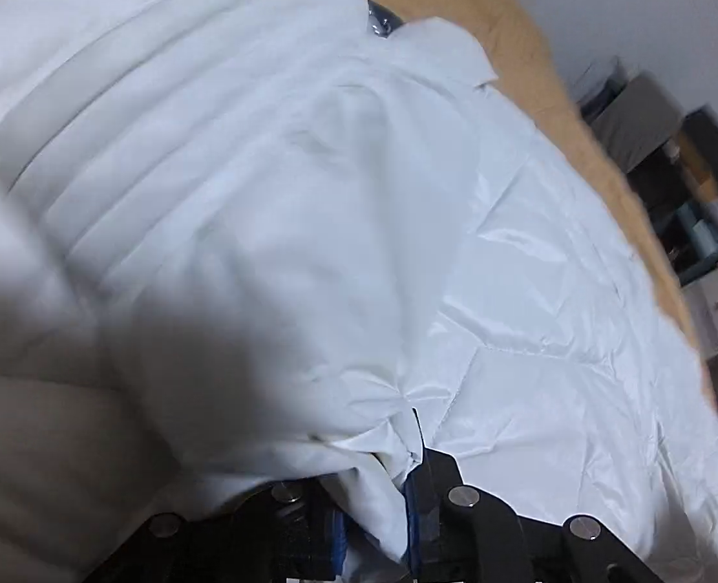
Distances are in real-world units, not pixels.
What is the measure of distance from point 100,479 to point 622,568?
110 millimetres

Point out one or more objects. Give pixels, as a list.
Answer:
- collar (384, 19)

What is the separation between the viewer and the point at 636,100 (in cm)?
128.7

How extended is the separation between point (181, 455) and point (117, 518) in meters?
0.024

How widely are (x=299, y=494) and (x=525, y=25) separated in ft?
4.712

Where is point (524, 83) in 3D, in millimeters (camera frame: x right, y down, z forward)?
(293, -381, 608)

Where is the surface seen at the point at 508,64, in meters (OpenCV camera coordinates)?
(0.273, -0.428, 0.620)

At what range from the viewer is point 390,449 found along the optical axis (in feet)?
0.269

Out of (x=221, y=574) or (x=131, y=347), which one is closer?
(x=221, y=574)

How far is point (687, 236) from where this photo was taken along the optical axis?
1.311 metres

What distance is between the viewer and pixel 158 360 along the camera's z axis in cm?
8.5

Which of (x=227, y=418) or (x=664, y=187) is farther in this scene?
(x=664, y=187)

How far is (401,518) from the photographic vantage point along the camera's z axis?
72 millimetres

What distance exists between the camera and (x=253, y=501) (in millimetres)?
70

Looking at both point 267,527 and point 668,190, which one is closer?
point 267,527

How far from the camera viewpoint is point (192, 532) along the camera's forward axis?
6.2cm

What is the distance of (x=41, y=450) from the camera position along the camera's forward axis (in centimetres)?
6.6

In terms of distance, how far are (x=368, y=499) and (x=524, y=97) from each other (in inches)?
25.54
